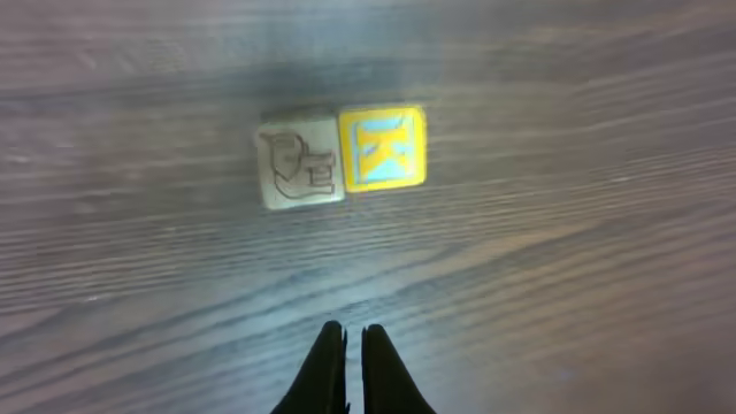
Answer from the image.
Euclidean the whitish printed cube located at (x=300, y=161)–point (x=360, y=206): 0.048 m.
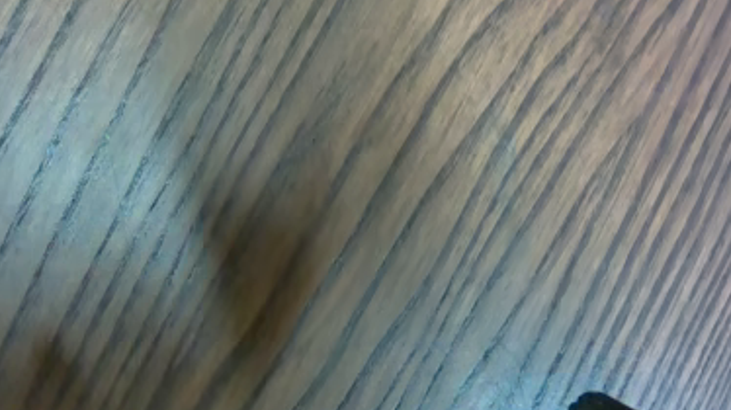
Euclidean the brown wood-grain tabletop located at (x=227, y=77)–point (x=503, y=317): 0.087 m.
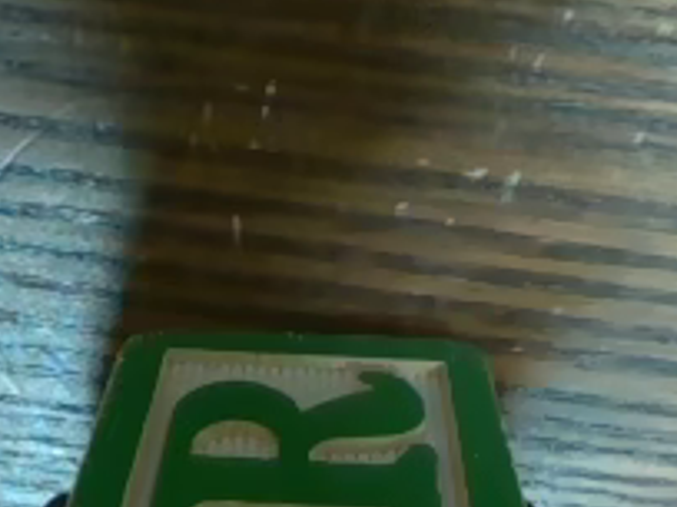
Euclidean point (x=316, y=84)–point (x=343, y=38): 0.004 m.
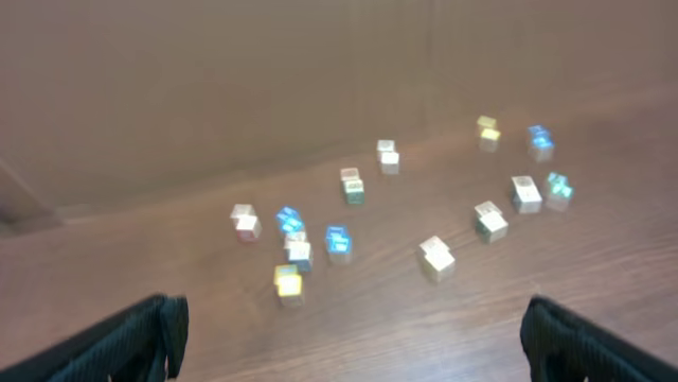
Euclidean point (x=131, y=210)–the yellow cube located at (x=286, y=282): 0.382 m.
